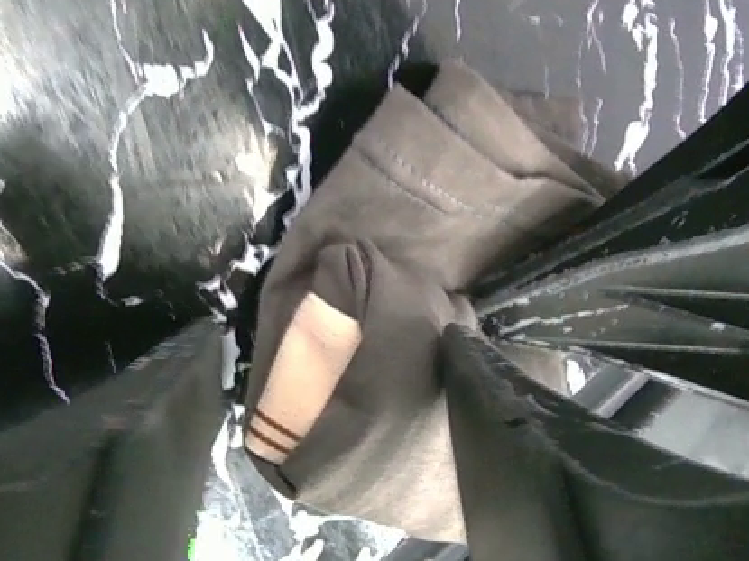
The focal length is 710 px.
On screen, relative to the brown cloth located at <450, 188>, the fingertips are lower.
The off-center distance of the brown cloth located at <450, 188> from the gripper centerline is 26 millimetres to the right.
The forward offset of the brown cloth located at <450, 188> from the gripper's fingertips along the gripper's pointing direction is 33 millimetres.
